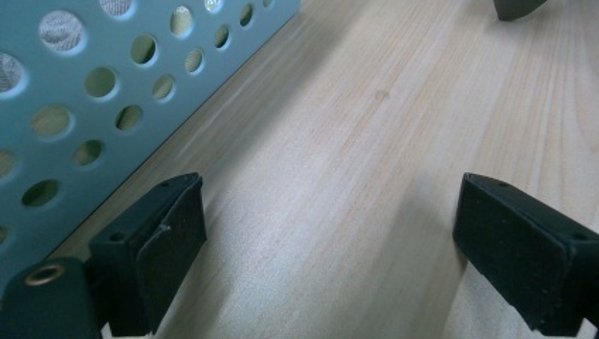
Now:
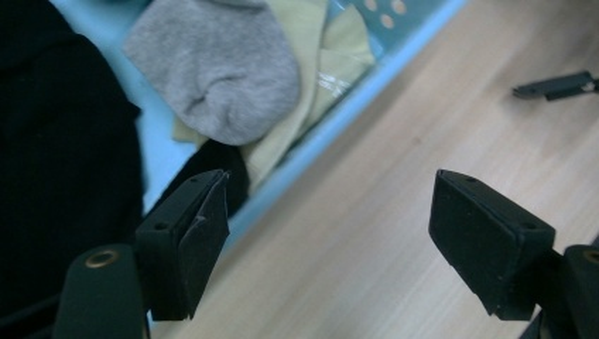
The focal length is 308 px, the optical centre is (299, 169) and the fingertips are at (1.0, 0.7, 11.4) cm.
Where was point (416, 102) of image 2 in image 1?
[361, 51]
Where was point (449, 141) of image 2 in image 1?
[436, 86]
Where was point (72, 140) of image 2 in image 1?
out of view
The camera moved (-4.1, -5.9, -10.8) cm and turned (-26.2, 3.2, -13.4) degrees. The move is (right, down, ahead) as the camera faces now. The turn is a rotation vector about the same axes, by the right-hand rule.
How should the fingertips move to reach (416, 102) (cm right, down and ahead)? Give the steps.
Match in image 1: (361, 51)
Lens distortion: small
Corrected for the turn = (361, 51) rotated by (26.2, -3.2, 13.4) degrees = (416, -132)
Disparity in y = -132 − 102 = -234 px
Pixels from centre = -132 − 169 = -301 px
Depth = (focal length × move down − pixels from centre × move ahead) / disparity = (308 × (-5.9) − (-301) × (-10.8)) / (-234) = (-1817.2 − 3250.8) / (-234) = -5068 / (-234) = 21.7 cm
Right of the camera = (x − centre x) × depth / focal length = (416 − 299) × 21.7 / 308 = 8.2 cm
Down from the camera = (y − centre y) × depth / focal length = (102 − 169) × 21.7 / 308 = -4.7 cm
From the fingertips = (right, down, depth) − fingertips = (8.2, -4.7, 21.7) − (1.0, 0.7, 11.4) = (7.2, -5.4, 10.3) cm
Between the fingers? no
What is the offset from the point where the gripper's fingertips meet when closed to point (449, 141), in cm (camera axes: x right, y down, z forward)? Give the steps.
Match in image 1: (436, 86)
Lens distortion: small
Corrected for the turn = (436, 86) rotated by (26.2, -3.2, 13.4) degrees = (483, -49)
Disparity in y = -49 − 141 = -190 px
Pixels from centre = -49 − 169 = -218 px
Depth = (focal length × move down − pixels from centre × move ahead) / disparity = (308 × (-5.9) − (-218) × (-10.8)) / (-190) = (-1817.2 − 2354.4) / (-190) = -4171.6 / (-190) = 22.0 cm
Right of the camera = (x − centre x) × depth / focal length = (449 − 299) × 22.0 / 308 = 10.7 cm
Down from the camera = (y − centre y) × depth / focal length = (141 − 169) × 22.0 / 308 = -2.0 cm
From the fingertips = (right, down, depth) − fingertips = (10.7, -2.0, 22.0) − (1.0, 0.7, 11.4) = (9.7, -2.7, 10.6) cm
Between the fingers? no
